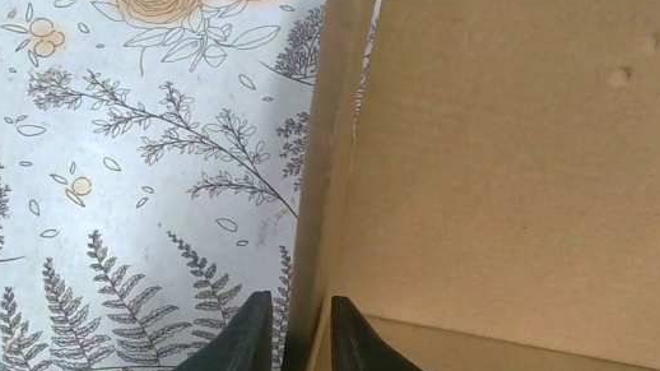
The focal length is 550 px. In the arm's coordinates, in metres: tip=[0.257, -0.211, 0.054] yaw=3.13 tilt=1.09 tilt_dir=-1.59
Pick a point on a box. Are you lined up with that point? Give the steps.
Box: pixel (573, 223)
Spot straight below the gripper: (304, 323)
Error right in the picture ≈ 0.078 m
Error up in the picture ≈ 0.025 m
Picture right, in the arm's axes = (cos(yaw), sin(yaw)) = (cos(3.13), sin(3.13)) = (-1.000, 0.012)
Picture up, in the arm's axes = (-sin(yaw), cos(yaw)) = (-0.012, -1.000)
Move = error right · picture right + error up · picture up = 0.078 · (-1.000, 0.012) + 0.025 · (-0.012, -1.000) = (-0.078, -0.024) m
Goal = tip + move = (0.257, -0.211) + (-0.078, -0.024) = (0.179, -0.235) m
Distance to move = √((-0.078)² + (-0.024)²) = 0.082 m
Lined up (within 0.02 m)? 0.082 ≥ 0.02, so no
